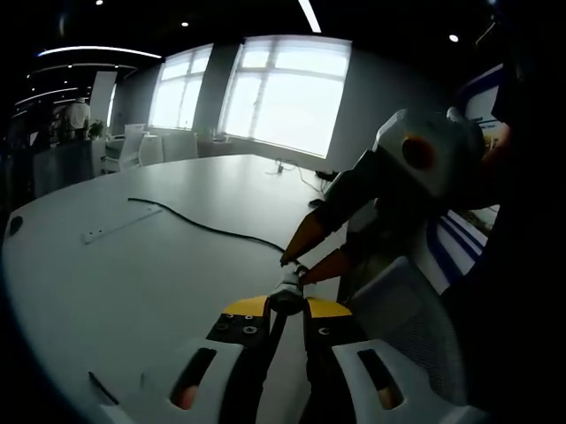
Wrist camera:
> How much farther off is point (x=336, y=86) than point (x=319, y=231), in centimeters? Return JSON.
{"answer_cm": 183.6}
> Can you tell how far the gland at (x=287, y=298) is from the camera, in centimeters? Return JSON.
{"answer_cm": 10.2}
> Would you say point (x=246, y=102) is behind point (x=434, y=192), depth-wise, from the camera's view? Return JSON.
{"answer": true}
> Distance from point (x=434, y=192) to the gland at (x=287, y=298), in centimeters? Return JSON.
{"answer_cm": 13.0}
